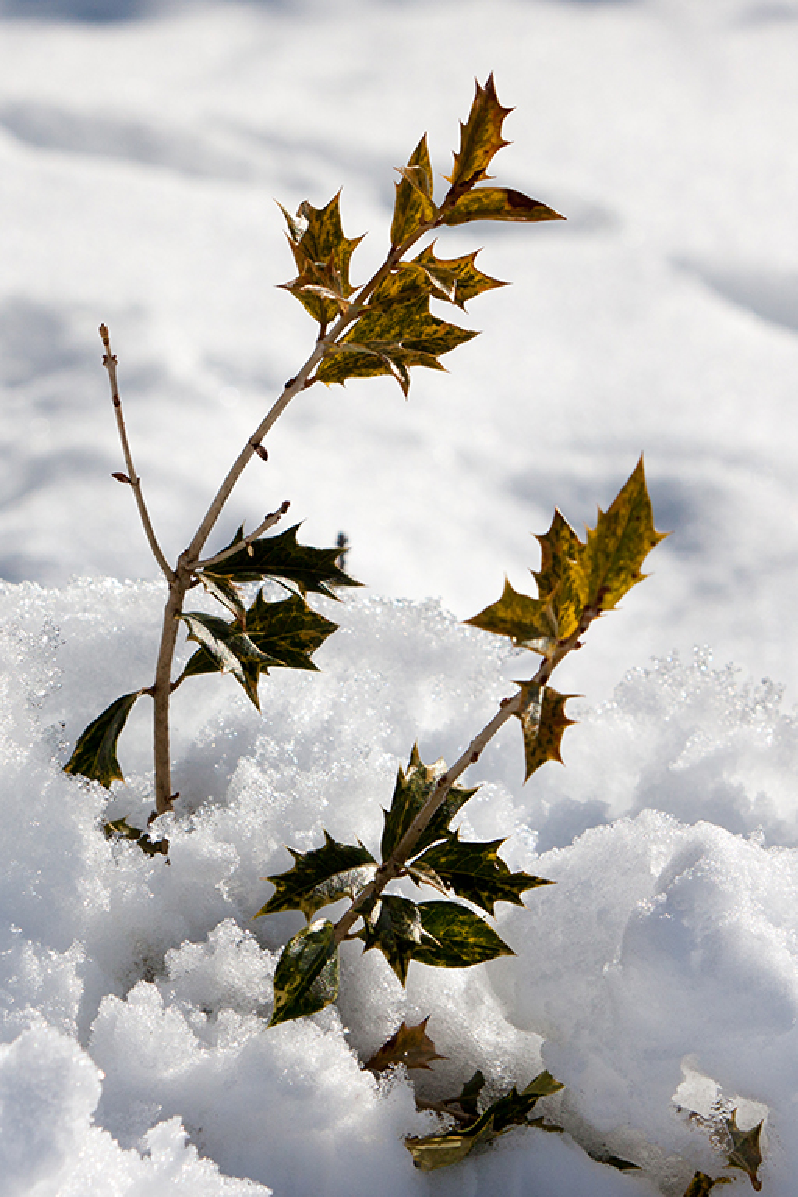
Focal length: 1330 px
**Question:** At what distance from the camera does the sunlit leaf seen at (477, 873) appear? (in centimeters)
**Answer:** Approx. 40.0 cm

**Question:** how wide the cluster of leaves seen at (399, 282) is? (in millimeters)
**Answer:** Approx. 66 mm

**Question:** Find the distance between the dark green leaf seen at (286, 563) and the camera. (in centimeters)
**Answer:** Approx. 44.7 cm

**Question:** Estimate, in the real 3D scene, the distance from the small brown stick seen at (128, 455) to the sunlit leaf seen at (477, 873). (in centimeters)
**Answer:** Approx. 16.8 cm

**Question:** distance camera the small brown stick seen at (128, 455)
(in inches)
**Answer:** Approx. 16.4 in

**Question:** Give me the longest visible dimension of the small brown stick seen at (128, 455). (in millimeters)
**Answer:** Approx. 84 mm

